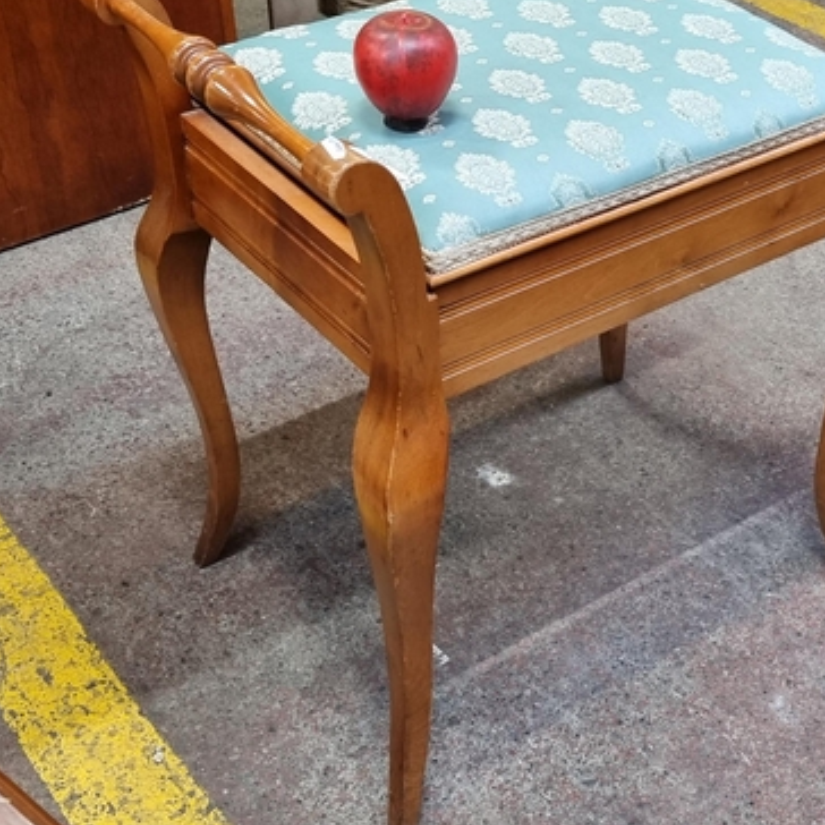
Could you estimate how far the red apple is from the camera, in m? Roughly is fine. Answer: 1.5 m
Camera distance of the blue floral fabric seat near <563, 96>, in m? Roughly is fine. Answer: 1.6 m
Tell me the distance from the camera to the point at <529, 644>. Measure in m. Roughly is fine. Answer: 1.9 m
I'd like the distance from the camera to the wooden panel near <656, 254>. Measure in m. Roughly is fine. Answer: 1.7 m
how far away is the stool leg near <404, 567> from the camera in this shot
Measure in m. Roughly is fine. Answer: 1.6 m
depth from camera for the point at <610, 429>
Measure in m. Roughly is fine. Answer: 2.2 m
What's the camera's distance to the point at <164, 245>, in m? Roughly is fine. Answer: 1.7 m
